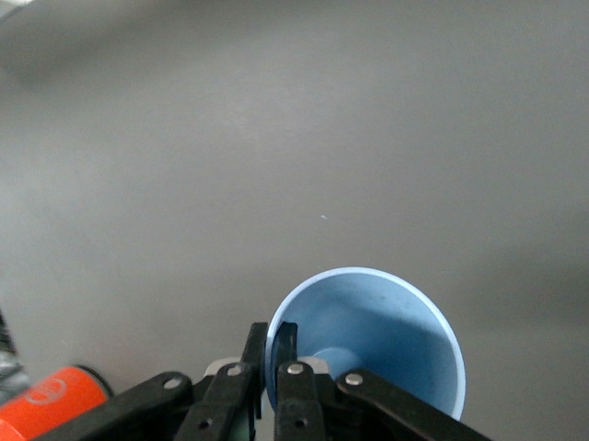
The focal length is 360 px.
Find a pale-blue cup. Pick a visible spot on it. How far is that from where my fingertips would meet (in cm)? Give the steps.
Where the fingertips would meet: pixel (274, 359), depth ≈ 16.4 cm
Pale-blue cup: pixel (386, 340), depth ≈ 18.9 cm
Forward = object depth - fingertip depth = 18.9 - 16.4 = 2.5 cm
Right of the fingertips ≈ 5.8 cm
Down from the fingertips ≈ -0.1 cm
Straight-line distance = √(forward² + right² + down²) = √(2.5² + 5.8² + (-0.1)²) = 6.3 cm
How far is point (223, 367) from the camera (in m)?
0.123
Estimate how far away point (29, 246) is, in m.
0.797
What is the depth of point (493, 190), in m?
0.426
